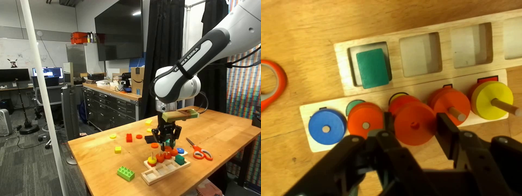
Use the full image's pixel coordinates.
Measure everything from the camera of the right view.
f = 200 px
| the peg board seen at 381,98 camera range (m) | 0.205 |
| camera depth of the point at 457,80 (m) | 0.207 |
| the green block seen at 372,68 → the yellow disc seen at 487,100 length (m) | 0.111 |
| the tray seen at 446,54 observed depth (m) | 0.200 |
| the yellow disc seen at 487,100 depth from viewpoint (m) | 0.193 |
